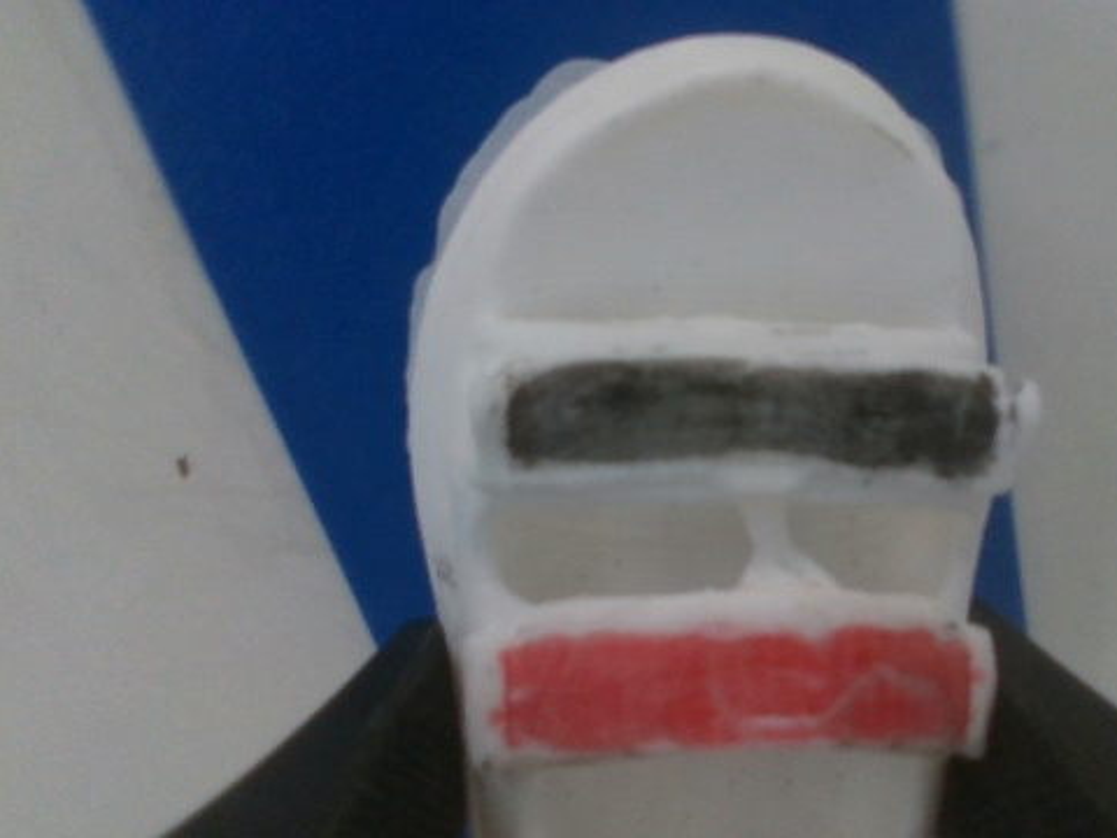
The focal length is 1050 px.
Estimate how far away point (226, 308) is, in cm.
14.4
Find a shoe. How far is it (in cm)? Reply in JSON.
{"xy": [715, 278], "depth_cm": 9.5}
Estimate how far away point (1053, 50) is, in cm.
14.2
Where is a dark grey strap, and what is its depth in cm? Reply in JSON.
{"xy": [736, 420], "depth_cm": 8.9}
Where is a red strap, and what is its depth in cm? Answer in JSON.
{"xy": [724, 694], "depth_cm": 8.6}
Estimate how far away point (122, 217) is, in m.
0.14
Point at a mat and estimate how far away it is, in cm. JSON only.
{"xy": [322, 210], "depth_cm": 14.0}
